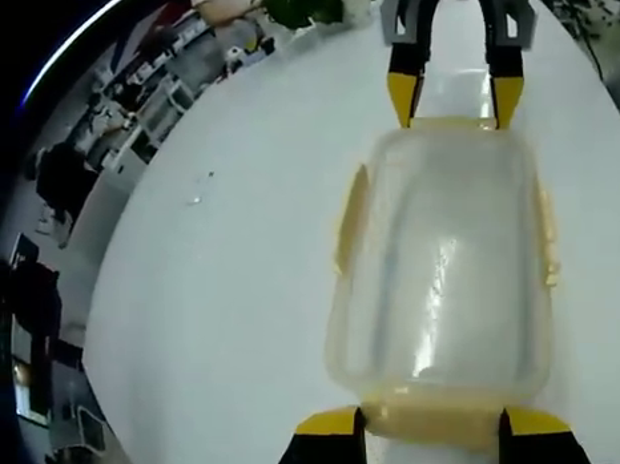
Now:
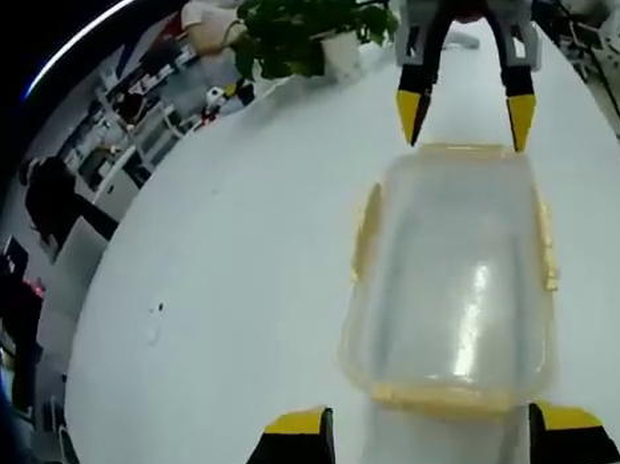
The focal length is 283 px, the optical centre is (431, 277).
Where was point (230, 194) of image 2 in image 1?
[275, 96]
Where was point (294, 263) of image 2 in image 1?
[340, 109]
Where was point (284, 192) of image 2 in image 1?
[325, 83]
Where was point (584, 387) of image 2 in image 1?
[556, 144]
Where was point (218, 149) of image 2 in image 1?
[252, 82]
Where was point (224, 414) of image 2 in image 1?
[272, 204]
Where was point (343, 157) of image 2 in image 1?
[370, 60]
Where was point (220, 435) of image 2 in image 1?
[264, 222]
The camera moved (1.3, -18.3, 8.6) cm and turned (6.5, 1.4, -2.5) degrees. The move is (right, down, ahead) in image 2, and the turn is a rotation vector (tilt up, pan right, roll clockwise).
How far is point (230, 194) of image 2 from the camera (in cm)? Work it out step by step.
In image 1: (275, 96)
Lens distortion: too large to triangulate
Depth: about 33.5 cm
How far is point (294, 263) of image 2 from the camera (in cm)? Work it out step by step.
In image 1: (340, 109)
Lens distortion: too large to triangulate
Depth: about 25.5 cm
